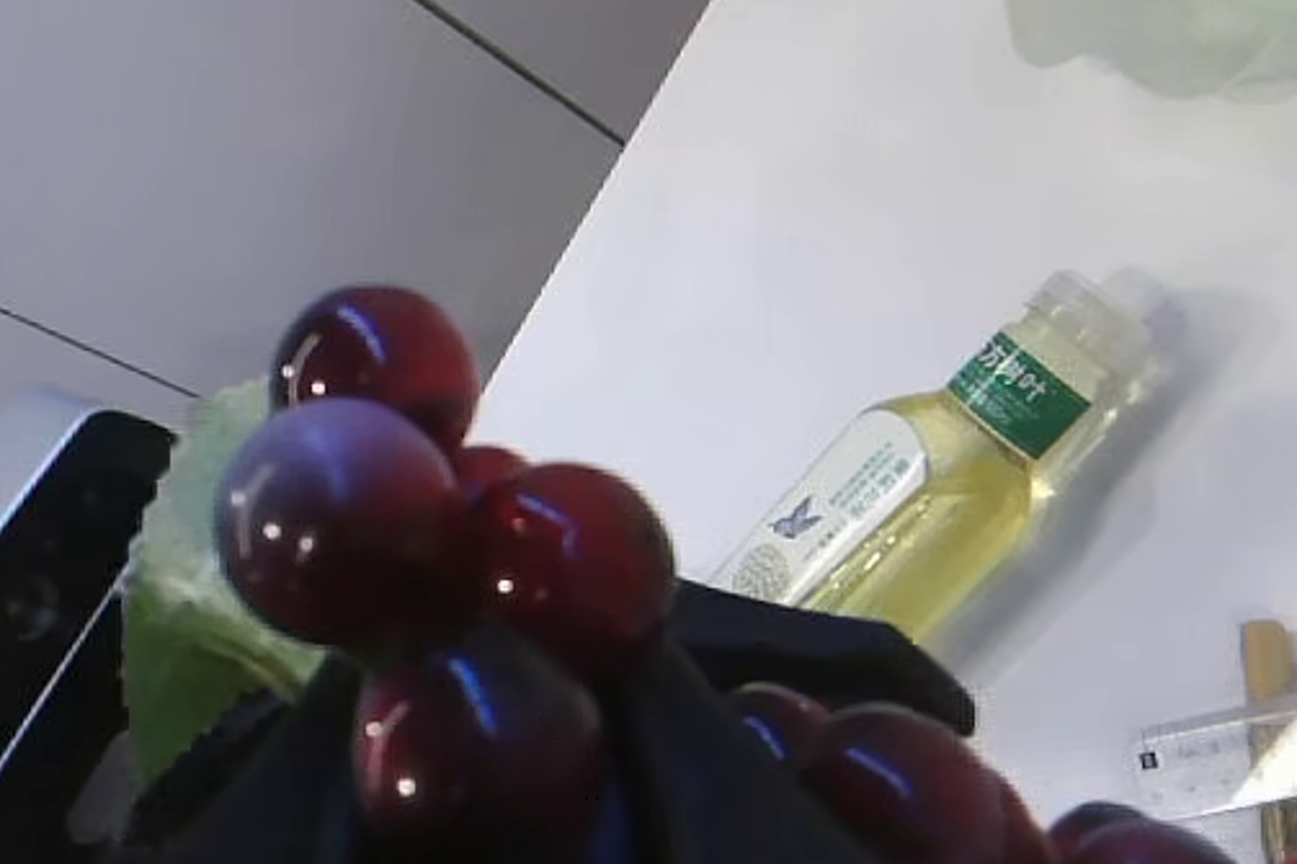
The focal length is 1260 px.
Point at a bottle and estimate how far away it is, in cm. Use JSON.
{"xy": [939, 483], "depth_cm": 46.1}
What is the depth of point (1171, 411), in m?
0.454
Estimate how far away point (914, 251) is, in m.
0.584
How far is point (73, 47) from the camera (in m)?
1.117
